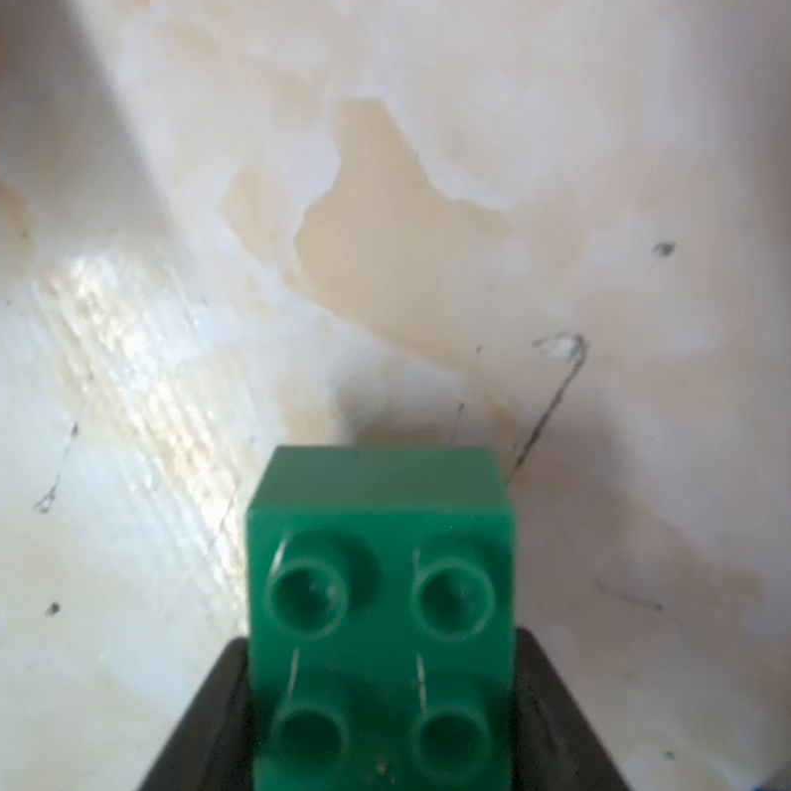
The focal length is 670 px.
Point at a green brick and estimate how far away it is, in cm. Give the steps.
Position in the image: (381, 533)
Endpoints: (251, 679), (512, 679)
Size in the image = 512 − 251 = 261 px
Actual size ≈ 3.1 cm
Distance = focal length × actual size / size in the image = 670 × 3.1 / 261 = 8.0 cm
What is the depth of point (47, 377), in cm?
11.2
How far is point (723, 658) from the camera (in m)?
0.116
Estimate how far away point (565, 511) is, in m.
0.113
